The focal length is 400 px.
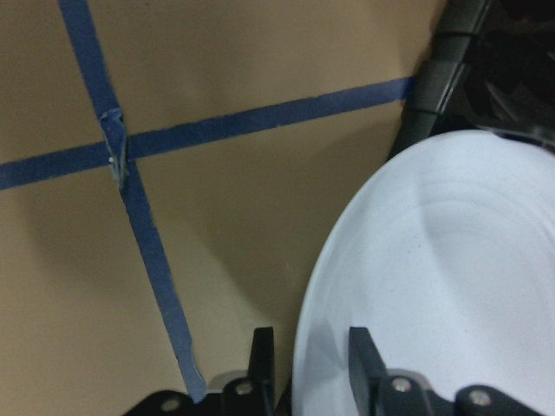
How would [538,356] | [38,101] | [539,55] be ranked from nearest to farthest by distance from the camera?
[38,101], [539,55], [538,356]

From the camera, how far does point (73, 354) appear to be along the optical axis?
178 mm

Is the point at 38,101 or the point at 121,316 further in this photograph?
the point at 121,316

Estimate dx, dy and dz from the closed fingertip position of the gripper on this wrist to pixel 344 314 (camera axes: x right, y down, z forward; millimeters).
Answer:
(14, -15, 5)

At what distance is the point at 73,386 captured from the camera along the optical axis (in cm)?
18.2

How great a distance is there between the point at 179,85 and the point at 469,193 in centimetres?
13.3

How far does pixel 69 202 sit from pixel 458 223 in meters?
0.17

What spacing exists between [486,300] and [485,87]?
0.10 meters

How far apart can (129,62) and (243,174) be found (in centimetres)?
6.3

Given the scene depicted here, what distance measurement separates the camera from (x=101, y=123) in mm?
158

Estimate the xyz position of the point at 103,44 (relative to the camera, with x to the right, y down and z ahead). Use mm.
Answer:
(-67, -62, 152)

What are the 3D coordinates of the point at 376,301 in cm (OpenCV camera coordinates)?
(4.2, 4.0, 17.4)

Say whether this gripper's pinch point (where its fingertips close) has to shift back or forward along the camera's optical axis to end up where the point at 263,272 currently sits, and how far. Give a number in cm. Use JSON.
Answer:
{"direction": "forward", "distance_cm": 3.2}

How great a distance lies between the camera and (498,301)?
19.8 centimetres

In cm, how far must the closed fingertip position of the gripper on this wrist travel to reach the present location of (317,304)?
2.2

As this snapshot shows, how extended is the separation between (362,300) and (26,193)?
0.14 m

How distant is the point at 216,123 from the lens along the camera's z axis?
0.17 meters

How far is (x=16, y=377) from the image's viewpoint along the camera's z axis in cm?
17.5

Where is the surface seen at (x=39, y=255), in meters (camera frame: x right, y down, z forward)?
(-0.099, 0.019, 0.165)

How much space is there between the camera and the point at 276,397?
213 millimetres

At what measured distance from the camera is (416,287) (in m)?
0.18

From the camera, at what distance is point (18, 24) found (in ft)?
0.47

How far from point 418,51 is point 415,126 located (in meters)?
0.04

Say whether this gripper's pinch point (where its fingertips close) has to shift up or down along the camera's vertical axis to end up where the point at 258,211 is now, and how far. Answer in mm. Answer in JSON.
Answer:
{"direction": "up", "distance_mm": 57}

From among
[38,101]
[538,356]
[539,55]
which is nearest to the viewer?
[38,101]

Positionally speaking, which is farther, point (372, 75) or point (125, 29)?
point (372, 75)
